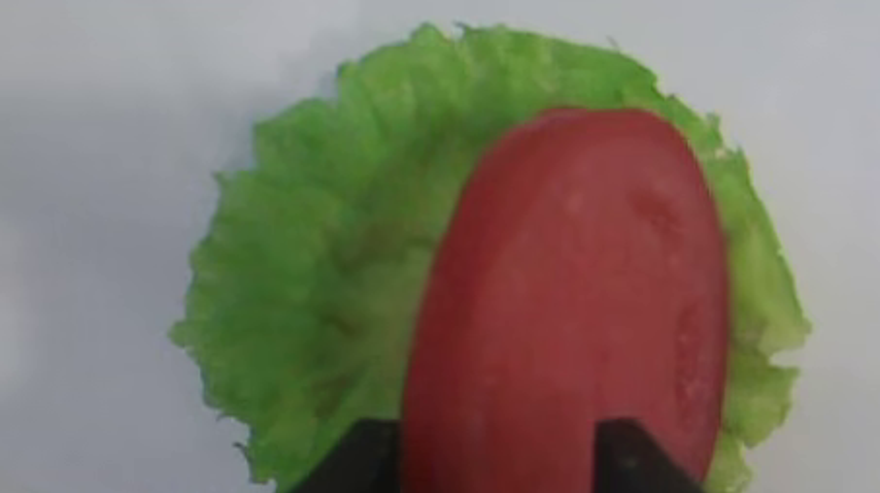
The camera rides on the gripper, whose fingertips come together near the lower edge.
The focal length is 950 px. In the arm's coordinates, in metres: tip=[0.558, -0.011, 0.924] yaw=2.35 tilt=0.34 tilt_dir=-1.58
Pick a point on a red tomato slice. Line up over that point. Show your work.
Red tomato slice: at (572, 363)
Spot straight below the gripper: (495, 490)
Offset right in the picture ≈ 0.010 m
Offset up in the picture ≈ 0.017 m
Picture right, in the arm's axes = (cos(yaw), sin(yaw)) = (cos(2.35), sin(2.35)) = (-0.703, 0.711)
Picture up, in the arm's axes = (-sin(yaw), cos(yaw)) = (-0.711, -0.703)
Move = offset right × picture right + offset up × picture up = 0.010 × (-0.703, 0.711) + 0.017 × (-0.711, -0.703) = (-0.019, -0.005) m
Goal = tip + move = (0.558, -0.011) + (-0.019, -0.005) = (0.539, -0.016) m
Distance to move = √((-0.019)² + (-0.005)²) = 0.01965 m
Already lined up (within 0.02 m)? 0.01965 < 0.02, so yes
